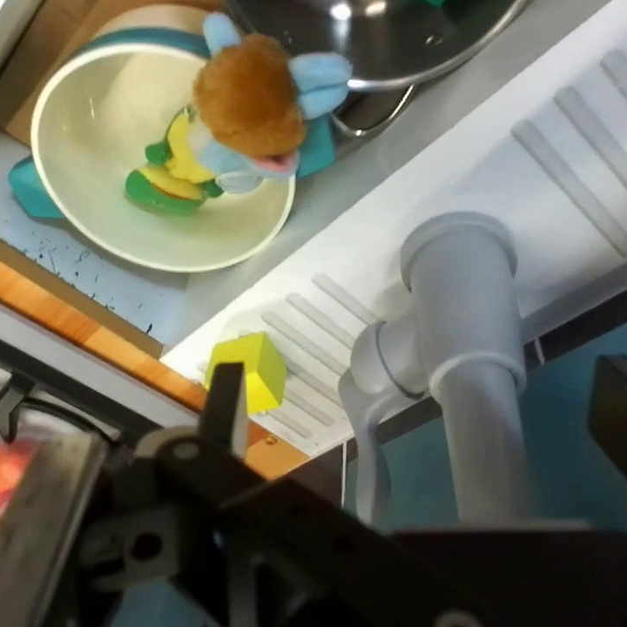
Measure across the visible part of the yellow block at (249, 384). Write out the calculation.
Real size ≈ 3.8 cm
Edge pixels: (237, 338), (257, 411)
Size in the image = √((257 - 237)² + (411 - 338)²) = 76 px
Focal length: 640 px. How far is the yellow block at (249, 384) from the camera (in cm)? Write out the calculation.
Distance from the camera = focal length × real size / size in the image = 640 × 3.8 / 76 = 32.0 cm
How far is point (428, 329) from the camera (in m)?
0.240
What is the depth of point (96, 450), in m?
0.110
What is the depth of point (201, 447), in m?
0.114
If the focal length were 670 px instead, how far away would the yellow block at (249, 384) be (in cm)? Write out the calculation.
Distance from the camera = focal length × real size / size in the image = 670 × 3.8 / 76 = 33.5 cm
